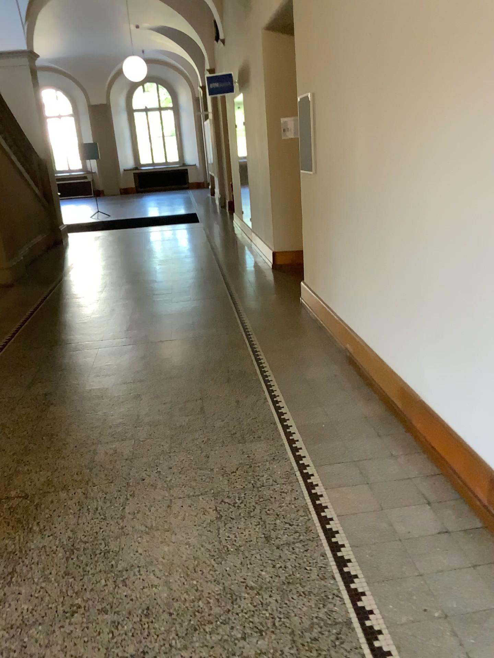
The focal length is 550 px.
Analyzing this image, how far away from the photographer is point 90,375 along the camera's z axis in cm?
396

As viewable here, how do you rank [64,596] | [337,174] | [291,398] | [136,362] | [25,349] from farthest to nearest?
[25,349], [136,362], [337,174], [291,398], [64,596]

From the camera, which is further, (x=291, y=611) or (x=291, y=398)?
(x=291, y=398)

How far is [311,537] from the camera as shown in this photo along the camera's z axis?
2184 millimetres

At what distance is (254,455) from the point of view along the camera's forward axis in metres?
2.81

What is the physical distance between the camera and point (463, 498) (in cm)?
232

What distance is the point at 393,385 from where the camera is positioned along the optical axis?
10.1 ft

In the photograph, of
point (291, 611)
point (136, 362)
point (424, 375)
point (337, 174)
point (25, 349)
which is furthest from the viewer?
point (25, 349)

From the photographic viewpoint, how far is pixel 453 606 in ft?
5.97

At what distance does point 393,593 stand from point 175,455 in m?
1.34

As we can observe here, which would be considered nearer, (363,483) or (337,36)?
(363,483)

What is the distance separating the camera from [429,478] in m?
2.51

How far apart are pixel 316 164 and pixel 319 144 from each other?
0.21 meters

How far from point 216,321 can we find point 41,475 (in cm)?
246

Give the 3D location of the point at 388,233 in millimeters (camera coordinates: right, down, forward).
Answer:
(786, -485, 3020)

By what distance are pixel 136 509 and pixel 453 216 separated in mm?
1865

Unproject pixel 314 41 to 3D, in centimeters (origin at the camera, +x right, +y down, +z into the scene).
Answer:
(49, -204, 398)

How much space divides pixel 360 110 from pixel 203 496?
231 centimetres

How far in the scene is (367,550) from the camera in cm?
210

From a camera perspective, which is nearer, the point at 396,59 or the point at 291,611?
the point at 291,611

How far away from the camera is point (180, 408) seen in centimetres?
338

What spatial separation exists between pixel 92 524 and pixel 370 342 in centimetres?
200

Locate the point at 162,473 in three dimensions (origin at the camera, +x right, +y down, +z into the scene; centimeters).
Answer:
(-41, 75, 271)
